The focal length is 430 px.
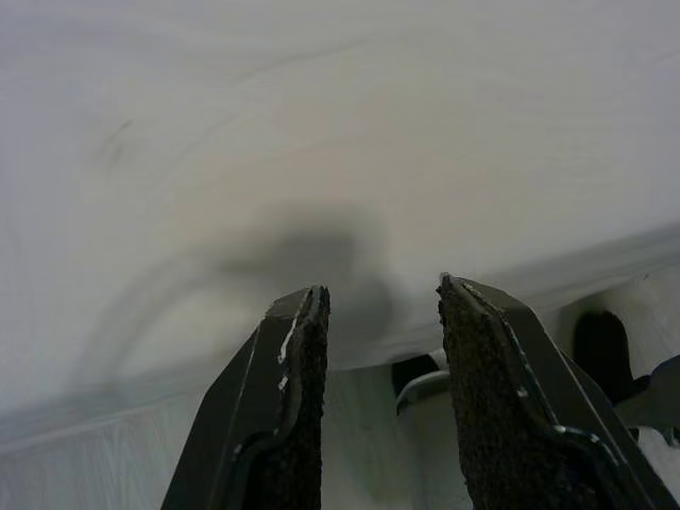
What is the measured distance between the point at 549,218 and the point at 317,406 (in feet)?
0.46

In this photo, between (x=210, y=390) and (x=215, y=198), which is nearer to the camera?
(x=210, y=390)

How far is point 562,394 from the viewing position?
62mm

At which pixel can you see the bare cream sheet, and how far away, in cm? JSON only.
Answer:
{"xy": [319, 128], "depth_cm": 18.6}

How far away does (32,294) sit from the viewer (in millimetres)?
187

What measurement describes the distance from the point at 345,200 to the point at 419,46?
0.243ft

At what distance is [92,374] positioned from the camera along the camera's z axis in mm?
187

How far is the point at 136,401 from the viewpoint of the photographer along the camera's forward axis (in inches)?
7.71

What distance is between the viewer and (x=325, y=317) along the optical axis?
0.10 m

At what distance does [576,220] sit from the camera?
17.9cm

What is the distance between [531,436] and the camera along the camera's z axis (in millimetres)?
61

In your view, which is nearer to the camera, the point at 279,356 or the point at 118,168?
the point at 279,356

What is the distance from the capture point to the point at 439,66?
184mm

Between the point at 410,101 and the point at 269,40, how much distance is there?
6.8cm

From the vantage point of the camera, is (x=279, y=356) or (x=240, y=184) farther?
(x=240, y=184)

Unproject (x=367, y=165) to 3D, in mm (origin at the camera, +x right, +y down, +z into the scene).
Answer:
(11, -38, 183)

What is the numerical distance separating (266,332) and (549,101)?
0.16 m

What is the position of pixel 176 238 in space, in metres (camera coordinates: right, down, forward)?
(-0.070, -0.007, 0.185)
